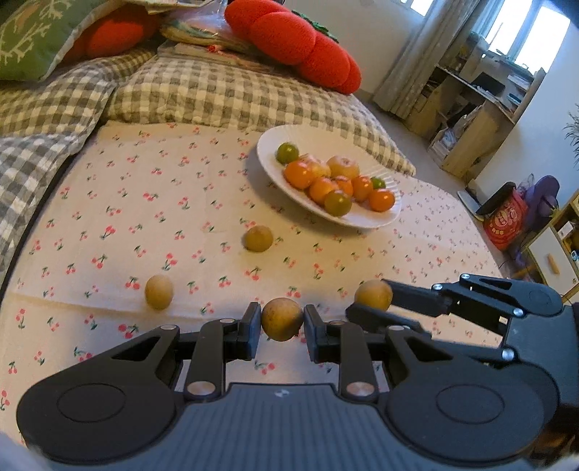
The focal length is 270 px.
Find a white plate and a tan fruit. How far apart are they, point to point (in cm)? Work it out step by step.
White plate: pixel (320, 142), depth ≈ 40.3 cm
Tan fruit: pixel (282, 316), depth ≈ 14.6 cm
Offset in the image plane ≈ 21.4 cm
Depth offset = 40.3 − 14.6 = 25.7 cm
Distance = √(offset in the image plane² + depth offset²) = √(21.4² + 25.7²) = 33.4 cm
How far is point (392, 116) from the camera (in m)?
2.17
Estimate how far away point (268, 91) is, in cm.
40.8
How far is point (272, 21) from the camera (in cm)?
38.0
